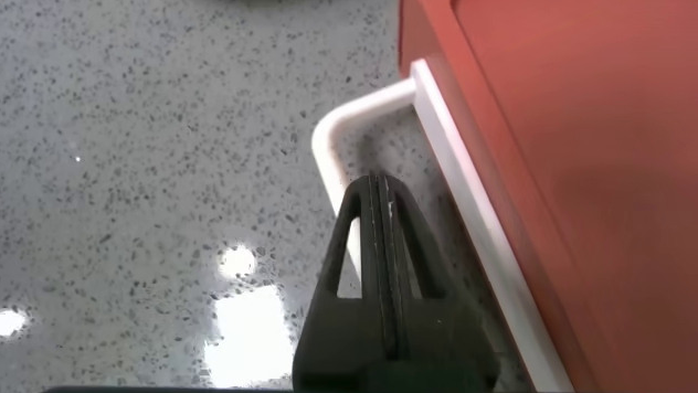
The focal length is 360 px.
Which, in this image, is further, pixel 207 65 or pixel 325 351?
pixel 207 65

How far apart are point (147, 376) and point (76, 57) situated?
0.20 metres

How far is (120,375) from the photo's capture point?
0.19m

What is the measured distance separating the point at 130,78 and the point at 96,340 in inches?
6.14

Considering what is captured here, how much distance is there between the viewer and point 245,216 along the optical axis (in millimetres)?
199

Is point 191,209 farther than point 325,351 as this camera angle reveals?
Yes

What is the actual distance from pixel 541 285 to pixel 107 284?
218 millimetres

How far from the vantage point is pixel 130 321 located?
0.20 meters

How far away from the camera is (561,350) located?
11.0 cm

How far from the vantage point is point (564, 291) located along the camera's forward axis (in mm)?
100

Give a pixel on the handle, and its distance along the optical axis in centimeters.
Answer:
[341, 129], 15.7 centimeters

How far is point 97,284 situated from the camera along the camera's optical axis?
201mm

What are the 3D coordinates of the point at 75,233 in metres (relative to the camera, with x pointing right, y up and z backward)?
(-0.161, -0.022, -0.208)

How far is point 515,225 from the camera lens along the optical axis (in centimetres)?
11.1

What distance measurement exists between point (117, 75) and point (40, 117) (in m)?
0.06

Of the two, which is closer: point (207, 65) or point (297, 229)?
point (297, 229)

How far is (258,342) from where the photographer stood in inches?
7.35

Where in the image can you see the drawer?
(549, 109)

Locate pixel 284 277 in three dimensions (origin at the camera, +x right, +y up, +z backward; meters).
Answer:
(-0.034, -0.043, -0.191)
